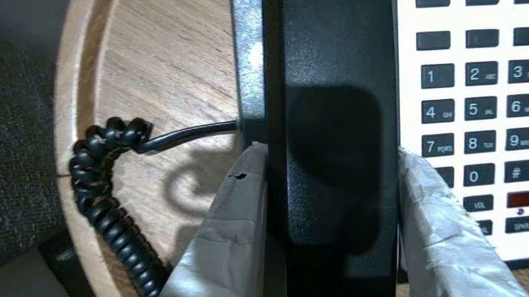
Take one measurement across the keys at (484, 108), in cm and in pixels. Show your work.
Real size: about 1.5 cm
Opposite edges: (464, 108), (496, 108)
Apparent size = 496 - 464 = 32 px
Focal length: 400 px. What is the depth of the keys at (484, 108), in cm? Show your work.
Depth = focal length * real size / apparent size = 400 * 1.5 / 32 = 18.8 cm
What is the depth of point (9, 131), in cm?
42.4
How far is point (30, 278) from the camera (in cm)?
41.2
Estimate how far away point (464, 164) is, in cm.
19.0
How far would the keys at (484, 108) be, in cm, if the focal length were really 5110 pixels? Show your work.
Depth = focal length * real size / apparent size = 5110 * 1.5 / 32 = 239.5 cm
